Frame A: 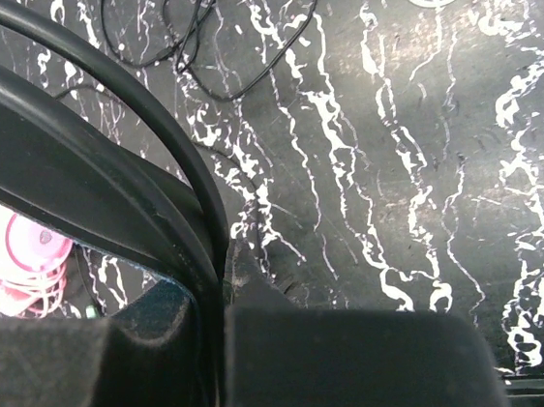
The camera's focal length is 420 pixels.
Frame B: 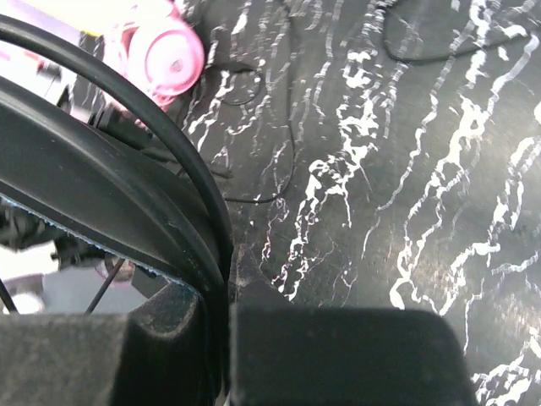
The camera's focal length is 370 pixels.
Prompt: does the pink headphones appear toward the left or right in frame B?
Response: left

